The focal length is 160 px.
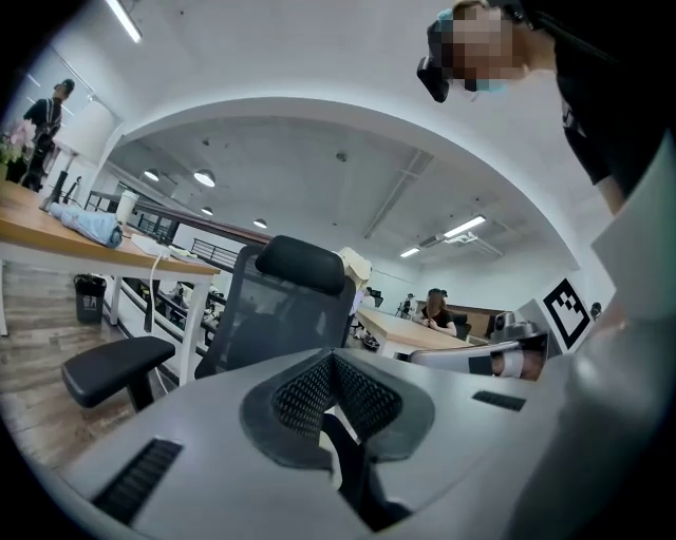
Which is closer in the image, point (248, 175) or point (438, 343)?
point (438, 343)

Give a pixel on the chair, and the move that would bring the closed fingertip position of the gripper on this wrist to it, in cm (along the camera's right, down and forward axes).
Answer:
[290, 307], offset (-17.1, 8.7, 45.8)

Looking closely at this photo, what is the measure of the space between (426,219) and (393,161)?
200.0cm

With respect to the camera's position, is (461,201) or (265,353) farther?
(461,201)

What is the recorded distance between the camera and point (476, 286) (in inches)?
140.02

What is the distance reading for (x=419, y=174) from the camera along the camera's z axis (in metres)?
2.614

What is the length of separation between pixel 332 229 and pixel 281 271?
569.9 centimetres

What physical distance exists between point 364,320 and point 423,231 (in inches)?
180.46

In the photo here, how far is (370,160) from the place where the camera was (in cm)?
277.6

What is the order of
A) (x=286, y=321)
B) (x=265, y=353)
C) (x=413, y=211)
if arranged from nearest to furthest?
1. (x=265, y=353)
2. (x=286, y=321)
3. (x=413, y=211)

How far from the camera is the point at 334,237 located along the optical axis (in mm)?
6130

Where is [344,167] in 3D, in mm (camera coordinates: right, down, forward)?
(212, -2259, 3138)

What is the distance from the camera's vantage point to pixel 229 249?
19.772 ft

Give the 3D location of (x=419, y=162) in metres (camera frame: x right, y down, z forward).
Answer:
(1.548, -1.960, 2.389)

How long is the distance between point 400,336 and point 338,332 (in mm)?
247

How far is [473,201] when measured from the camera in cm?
260.2

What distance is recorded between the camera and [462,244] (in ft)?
11.283

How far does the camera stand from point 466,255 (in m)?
4.230
